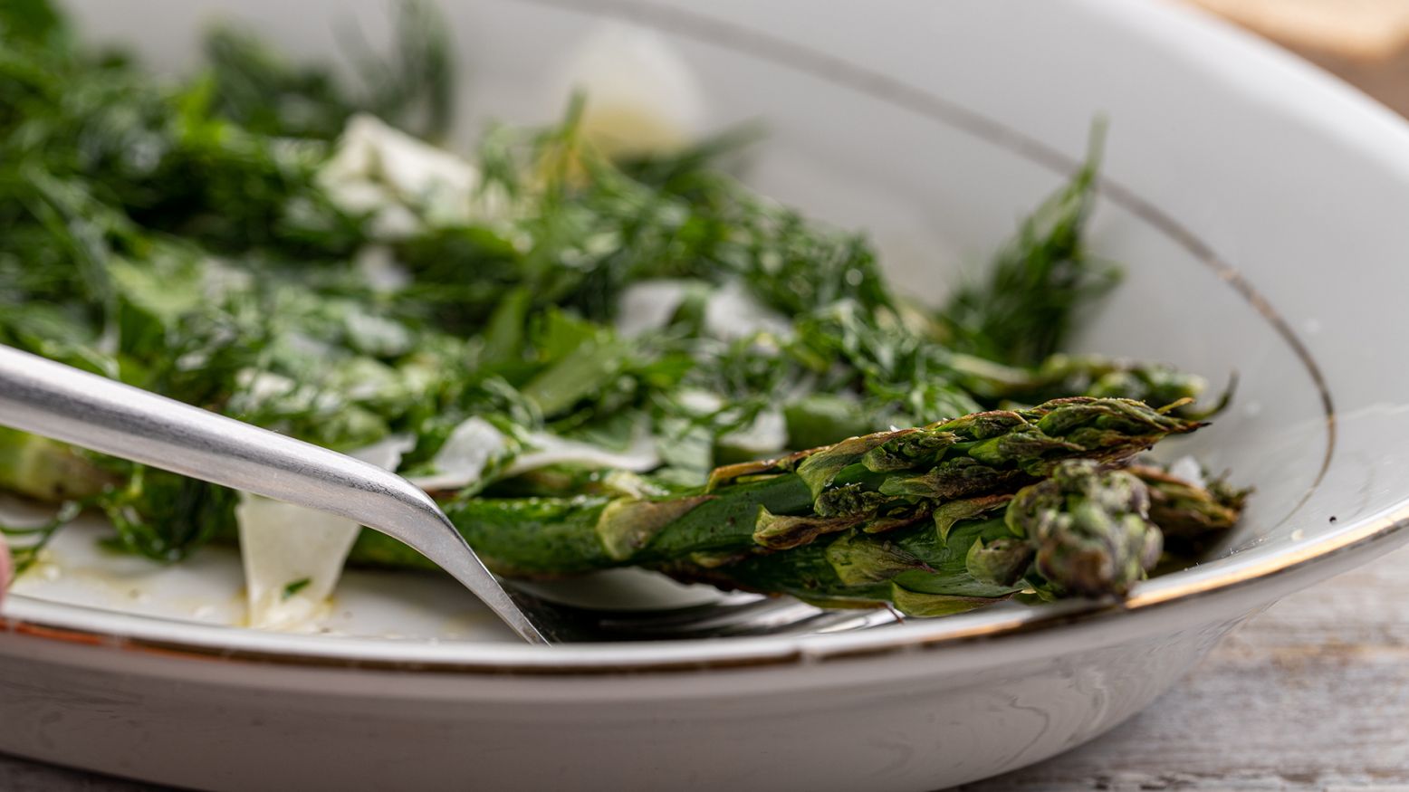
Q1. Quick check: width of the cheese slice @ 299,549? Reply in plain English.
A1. In reality, the cheese slice @ 299,549 is 19 millimetres wide.

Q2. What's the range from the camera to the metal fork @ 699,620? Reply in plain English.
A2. The metal fork @ 699,620 lies at roughly 306 millimetres from the camera.

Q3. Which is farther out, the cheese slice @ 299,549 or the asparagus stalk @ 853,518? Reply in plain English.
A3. Of the cheese slice @ 299,549 and the asparagus stalk @ 853,518, the more distant from the viewpoint is the cheese slice.

